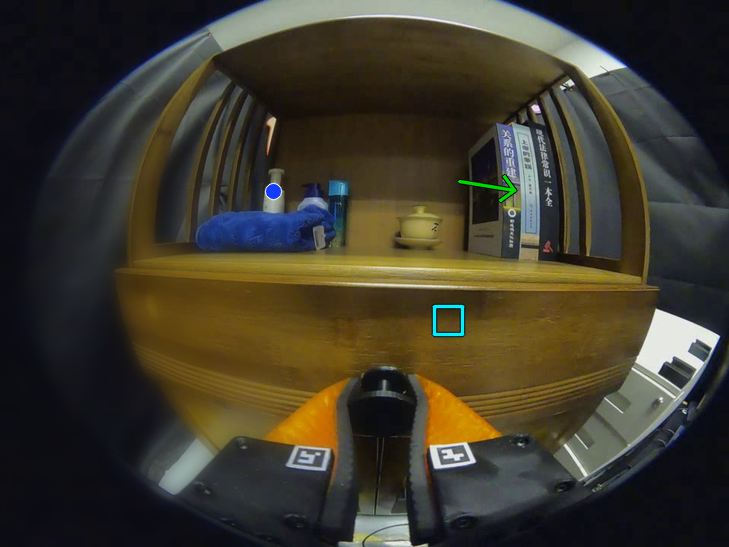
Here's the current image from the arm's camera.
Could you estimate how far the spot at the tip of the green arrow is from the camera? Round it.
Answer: Roughly 12 inches from the viewpoint.
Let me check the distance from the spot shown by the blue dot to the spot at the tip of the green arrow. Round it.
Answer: About 18 inches.
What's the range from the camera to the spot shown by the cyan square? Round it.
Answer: 6 inches from the camera.
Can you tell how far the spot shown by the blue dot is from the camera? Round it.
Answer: Around 19 inches.
